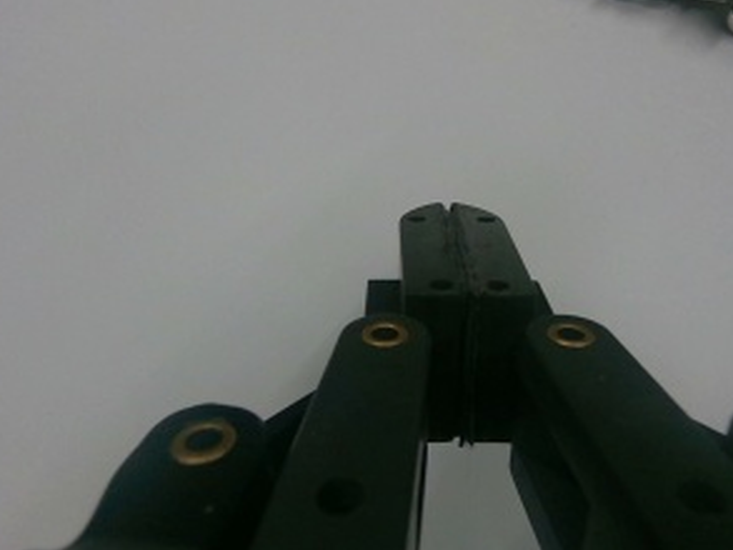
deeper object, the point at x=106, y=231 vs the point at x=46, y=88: The point at x=46, y=88
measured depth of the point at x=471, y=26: 238 mm
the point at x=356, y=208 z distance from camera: 200 mm
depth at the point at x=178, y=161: 222 mm
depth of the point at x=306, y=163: 213 mm
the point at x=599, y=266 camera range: 176 mm
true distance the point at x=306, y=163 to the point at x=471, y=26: 100 mm
